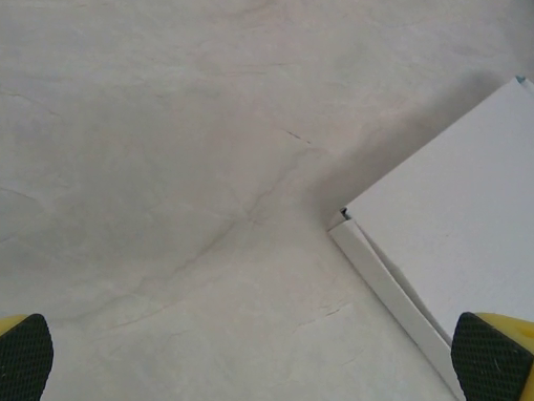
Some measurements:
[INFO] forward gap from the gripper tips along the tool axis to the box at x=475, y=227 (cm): 14.8
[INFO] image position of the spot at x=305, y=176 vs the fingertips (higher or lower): higher
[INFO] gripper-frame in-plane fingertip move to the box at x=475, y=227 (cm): 14.2 to the right / 6.5 down
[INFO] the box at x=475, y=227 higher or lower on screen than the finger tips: higher
